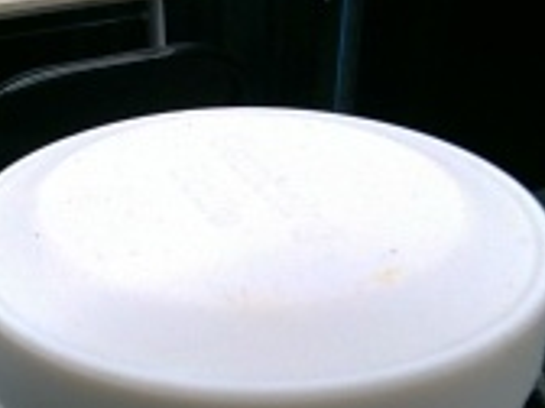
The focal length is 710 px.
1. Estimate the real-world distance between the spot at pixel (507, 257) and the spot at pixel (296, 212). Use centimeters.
2.1 centimeters
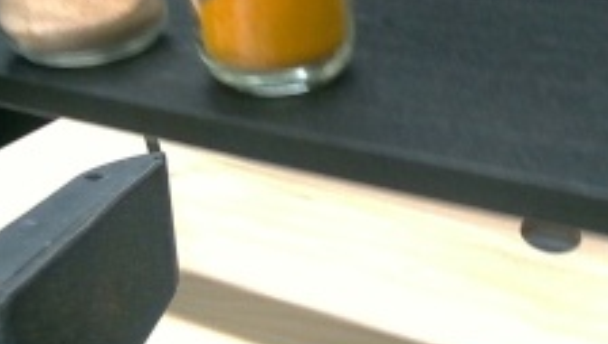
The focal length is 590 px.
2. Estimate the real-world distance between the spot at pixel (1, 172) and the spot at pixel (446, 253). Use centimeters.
44.8 centimeters
